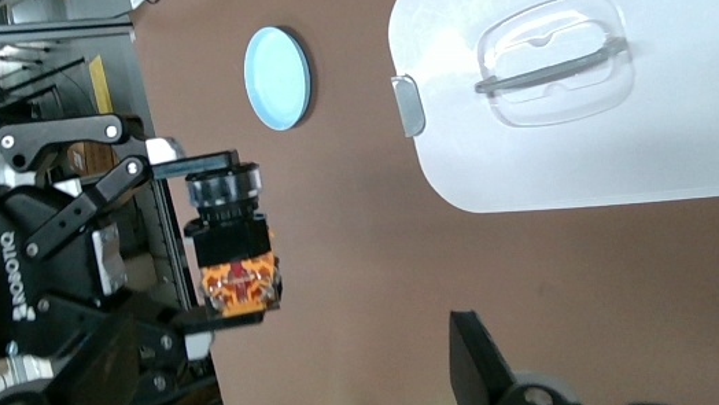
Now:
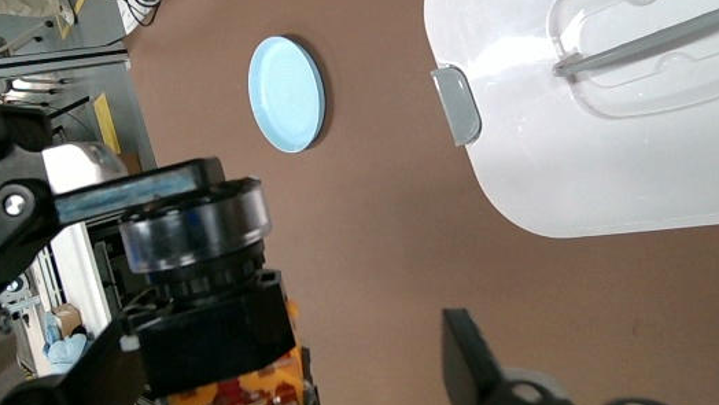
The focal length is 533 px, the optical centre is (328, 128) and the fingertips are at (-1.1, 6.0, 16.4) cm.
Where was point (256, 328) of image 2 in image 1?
[251, 239]
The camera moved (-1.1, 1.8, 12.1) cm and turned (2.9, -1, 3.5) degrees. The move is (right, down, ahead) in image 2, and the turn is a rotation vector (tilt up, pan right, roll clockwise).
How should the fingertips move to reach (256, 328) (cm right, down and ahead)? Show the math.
Same point in image 1: (251, 239)
Lens distortion: small
Without the rotation = (251, 239) rotated by (-2.9, 1, -3.5) degrees = (267, 271)
Disparity in y = 271 - 328 = -57 px
Pixels from centre = 271 - 128 = 143 px
Depth = (focal length × move down - pixels from centre × move ahead) / disparity = (533 × 1.8 - 143 × 12.1) / (-57) = (959.4 - 1730.3) / (-57) = -770.9 / (-57) = 13.5 cm
Right of the camera = (x - centre x) × depth / focal length = (256 - 328) × 13.5 / 533 = -1.8 cm
Down from the camera = (y - centre y) × depth / focal length = (328 - 128) × 13.5 / 533 = 5.1 cm
Offset = (right, down, depth) - fingertips = (-1.8, 5.1, 13.5) - (-1.1, 6.0, 16.4) = (-0.7, -0.9, -2.9) cm
Would closing now pinch that exact spot? maybe
